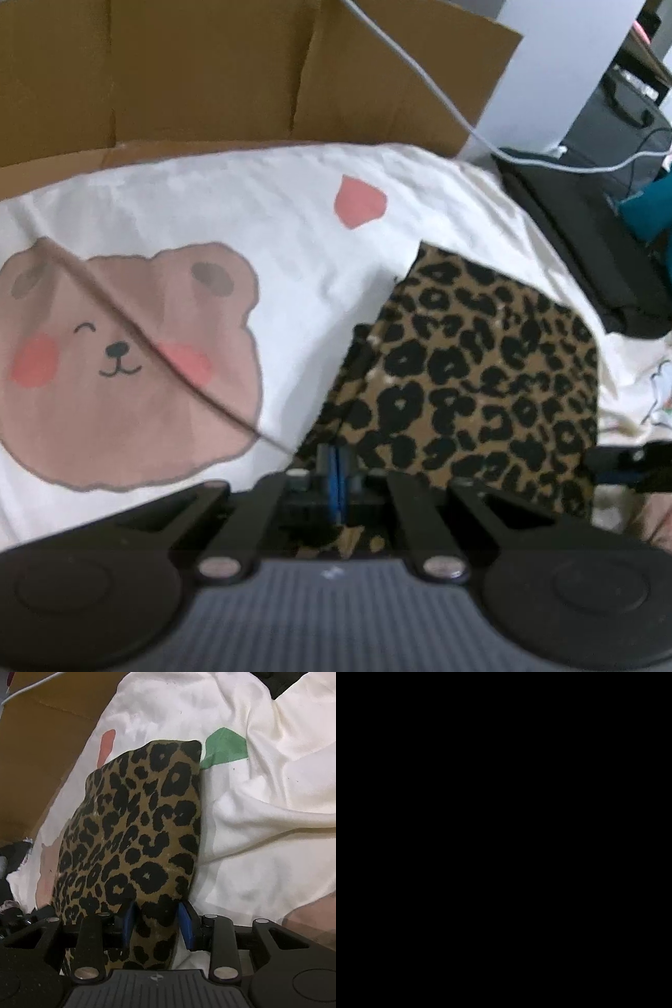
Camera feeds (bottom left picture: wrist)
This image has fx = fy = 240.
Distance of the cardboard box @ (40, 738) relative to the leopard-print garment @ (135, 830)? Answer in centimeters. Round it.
About 43 cm.
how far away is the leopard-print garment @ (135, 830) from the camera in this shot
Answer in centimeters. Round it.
About 17 cm.
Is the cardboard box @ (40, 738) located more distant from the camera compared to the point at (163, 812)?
Yep.
